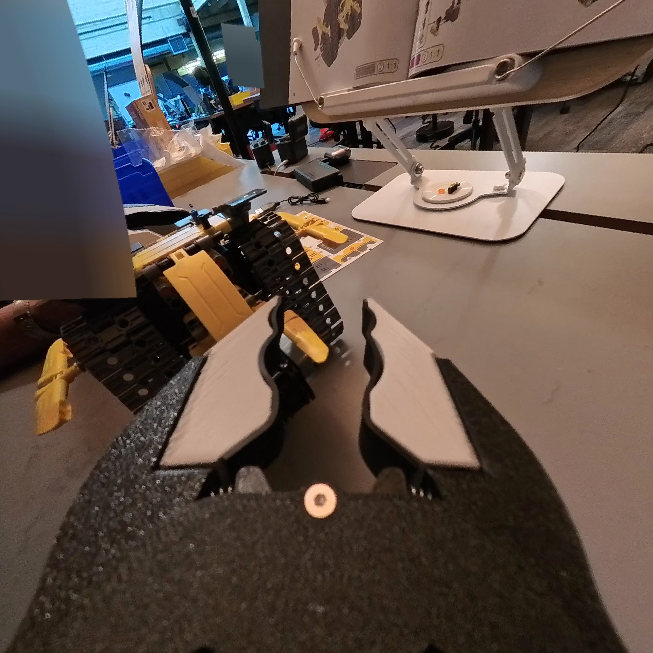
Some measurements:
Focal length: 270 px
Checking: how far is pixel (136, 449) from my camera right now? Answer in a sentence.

In camera coordinates, pixel (136, 449) has a depth of 2.5 inches.

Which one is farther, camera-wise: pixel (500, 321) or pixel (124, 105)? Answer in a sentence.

Of pixel (500, 321) and pixel (124, 105), the one with the larger depth is pixel (124, 105).

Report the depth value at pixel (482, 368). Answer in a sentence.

The distance between the lens and pixel (482, 368) is 7.5 inches.

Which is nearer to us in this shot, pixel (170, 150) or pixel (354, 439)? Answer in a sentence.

Between pixel (170, 150) and pixel (354, 439), the one closer to the camera is pixel (354, 439).

